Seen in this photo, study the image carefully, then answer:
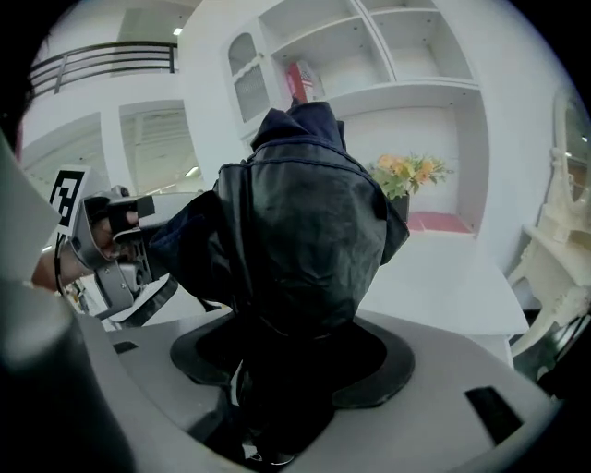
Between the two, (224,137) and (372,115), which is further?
(224,137)

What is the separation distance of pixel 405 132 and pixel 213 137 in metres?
1.451

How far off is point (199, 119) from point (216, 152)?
47.9cm

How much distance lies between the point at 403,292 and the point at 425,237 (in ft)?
0.976

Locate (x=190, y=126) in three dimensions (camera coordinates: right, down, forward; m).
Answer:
(-1.200, -1.268, 1.133)

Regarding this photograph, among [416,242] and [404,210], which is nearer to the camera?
[416,242]

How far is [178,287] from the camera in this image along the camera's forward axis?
2.281 ft

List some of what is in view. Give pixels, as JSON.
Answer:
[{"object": "folded dark umbrella", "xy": [305, 240]}]

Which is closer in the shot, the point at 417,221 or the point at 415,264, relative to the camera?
the point at 415,264

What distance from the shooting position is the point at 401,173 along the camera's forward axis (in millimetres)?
351

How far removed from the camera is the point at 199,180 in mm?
3661

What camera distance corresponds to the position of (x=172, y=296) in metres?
0.619

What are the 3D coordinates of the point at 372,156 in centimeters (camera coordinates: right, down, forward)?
(36.8, -37.7, 56.0)

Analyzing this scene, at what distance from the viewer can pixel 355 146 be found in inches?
22.73

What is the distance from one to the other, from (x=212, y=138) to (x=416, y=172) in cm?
152.5

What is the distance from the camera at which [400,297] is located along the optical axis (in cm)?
24.8

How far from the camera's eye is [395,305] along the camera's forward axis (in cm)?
23.7

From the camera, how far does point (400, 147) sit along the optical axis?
475mm
